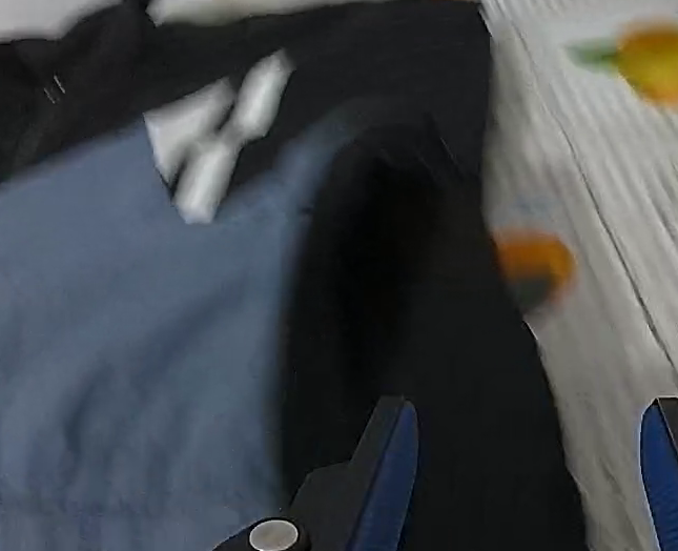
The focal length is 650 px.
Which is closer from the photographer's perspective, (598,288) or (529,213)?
(598,288)

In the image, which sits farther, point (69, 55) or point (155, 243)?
point (69, 55)

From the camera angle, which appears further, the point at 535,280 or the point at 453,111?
the point at 453,111

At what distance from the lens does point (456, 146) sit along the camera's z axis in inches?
10.57

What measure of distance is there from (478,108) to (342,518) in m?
0.24

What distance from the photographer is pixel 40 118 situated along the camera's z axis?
430 millimetres

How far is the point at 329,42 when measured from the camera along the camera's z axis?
350 millimetres

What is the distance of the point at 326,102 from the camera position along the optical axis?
0.30m

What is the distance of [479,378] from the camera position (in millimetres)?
195

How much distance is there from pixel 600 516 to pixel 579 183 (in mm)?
145

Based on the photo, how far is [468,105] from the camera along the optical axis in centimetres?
28.6

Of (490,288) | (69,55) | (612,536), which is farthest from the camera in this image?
(69,55)

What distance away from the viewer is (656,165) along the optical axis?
256mm

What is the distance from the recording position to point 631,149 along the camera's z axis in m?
0.27

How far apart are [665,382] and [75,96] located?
1.357ft

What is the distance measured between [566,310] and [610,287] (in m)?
0.02

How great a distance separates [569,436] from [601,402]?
17 mm

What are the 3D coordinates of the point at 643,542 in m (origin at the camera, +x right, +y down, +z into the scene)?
(0.085, 0.081, 0.167)

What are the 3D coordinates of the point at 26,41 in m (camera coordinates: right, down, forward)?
(-0.270, -0.180, 0.472)

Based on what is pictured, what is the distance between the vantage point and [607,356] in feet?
0.69

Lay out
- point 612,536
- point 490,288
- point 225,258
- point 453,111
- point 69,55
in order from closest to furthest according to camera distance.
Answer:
point 612,536
point 490,288
point 225,258
point 453,111
point 69,55

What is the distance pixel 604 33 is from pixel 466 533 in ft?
0.93

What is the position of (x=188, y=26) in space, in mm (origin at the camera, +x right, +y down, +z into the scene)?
(-113, -167, 427)
